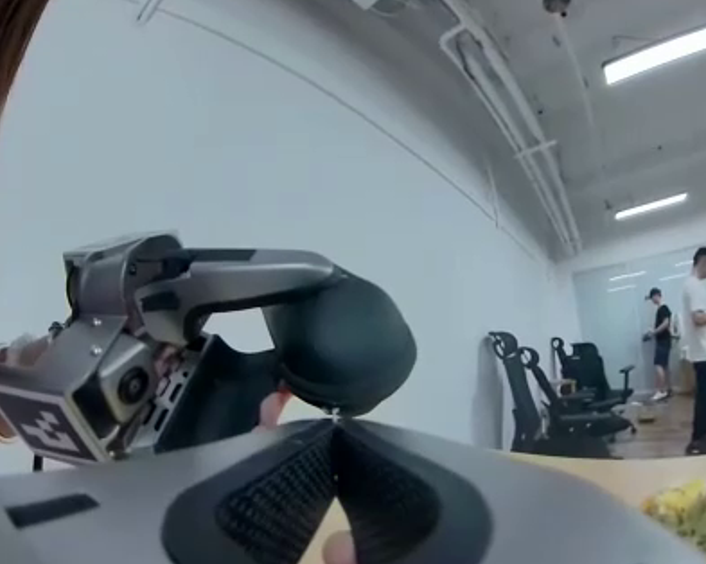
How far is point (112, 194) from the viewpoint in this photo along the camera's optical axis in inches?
18.64

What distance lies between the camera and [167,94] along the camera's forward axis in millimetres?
589

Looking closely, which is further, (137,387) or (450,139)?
(450,139)

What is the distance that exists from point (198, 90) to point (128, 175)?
37.0cm

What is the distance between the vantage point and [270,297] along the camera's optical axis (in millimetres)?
131

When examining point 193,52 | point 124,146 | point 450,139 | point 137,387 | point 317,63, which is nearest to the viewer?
point 137,387

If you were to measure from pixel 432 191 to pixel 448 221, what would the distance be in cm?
20.0

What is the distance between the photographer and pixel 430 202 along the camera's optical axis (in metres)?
1.422

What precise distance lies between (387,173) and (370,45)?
1107 millimetres

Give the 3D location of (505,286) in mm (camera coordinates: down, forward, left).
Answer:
(35, 2029, -1220)

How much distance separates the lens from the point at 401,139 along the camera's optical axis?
1.379 meters

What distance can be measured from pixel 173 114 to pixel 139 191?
0.872 feet

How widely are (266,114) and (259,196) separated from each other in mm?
333

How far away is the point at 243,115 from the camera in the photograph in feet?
2.464

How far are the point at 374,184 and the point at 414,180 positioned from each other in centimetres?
35.0

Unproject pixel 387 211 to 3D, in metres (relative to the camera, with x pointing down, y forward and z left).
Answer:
(-0.302, 1.138, -0.147)

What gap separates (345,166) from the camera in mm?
1025

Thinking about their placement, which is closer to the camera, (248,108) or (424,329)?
(248,108)

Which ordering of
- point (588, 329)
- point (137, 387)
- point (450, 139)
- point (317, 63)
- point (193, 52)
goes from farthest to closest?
1. point (588, 329)
2. point (450, 139)
3. point (317, 63)
4. point (193, 52)
5. point (137, 387)

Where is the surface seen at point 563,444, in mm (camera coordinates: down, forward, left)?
(982, 1283, -1290)

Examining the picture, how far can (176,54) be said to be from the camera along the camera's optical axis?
615mm

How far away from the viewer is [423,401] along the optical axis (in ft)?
3.452
